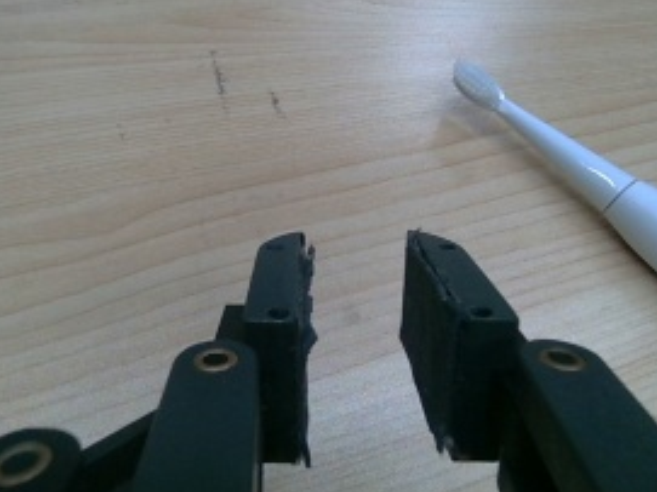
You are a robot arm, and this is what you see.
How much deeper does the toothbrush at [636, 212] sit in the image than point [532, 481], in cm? 11.8 cm.
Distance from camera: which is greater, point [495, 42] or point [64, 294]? Point [495, 42].
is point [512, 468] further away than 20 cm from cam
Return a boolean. False
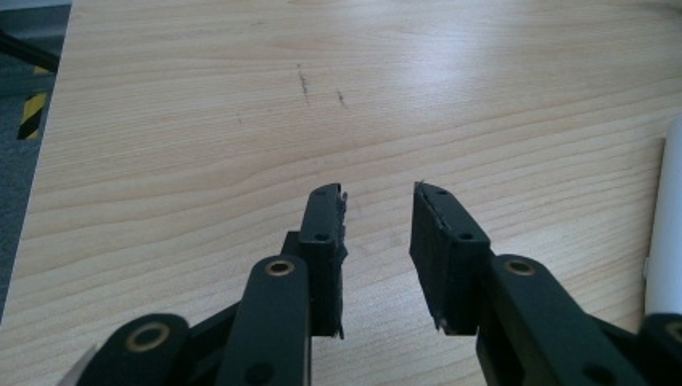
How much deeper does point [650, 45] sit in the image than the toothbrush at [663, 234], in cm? 11.0 cm.
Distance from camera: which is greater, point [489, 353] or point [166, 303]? Point [166, 303].
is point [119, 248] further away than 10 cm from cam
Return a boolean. True
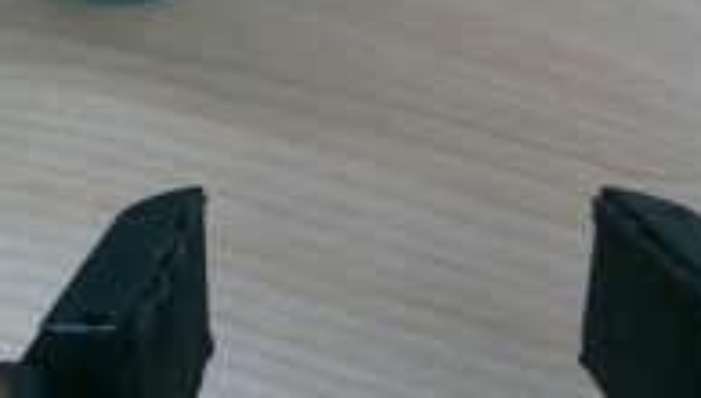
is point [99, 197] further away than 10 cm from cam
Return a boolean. True
